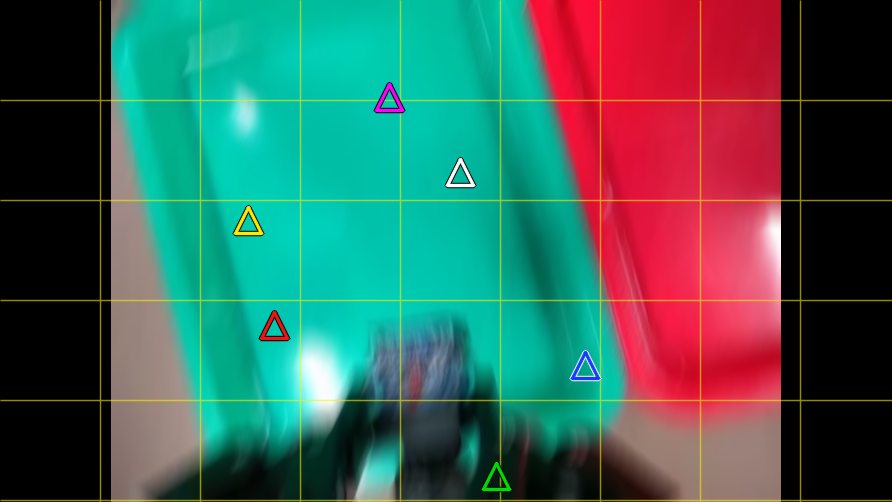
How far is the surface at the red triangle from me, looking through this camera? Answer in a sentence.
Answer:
In camera coordinates, the surface at the red triangle has a depth of 0.286 m.
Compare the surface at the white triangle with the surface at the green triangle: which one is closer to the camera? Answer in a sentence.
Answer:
Comparing how far the surface at the white triangle and the surface at the green triangle are from the camera, the nearer is the surface at the green triangle.
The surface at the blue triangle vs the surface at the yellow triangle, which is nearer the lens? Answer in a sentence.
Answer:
Between the surface at the blue triangle and the surface at the yellow triangle, the one more in the foreground is the surface at the blue triangle.
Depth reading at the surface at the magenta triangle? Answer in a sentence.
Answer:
The camera depth at the surface at the magenta triangle is 0.275 m.
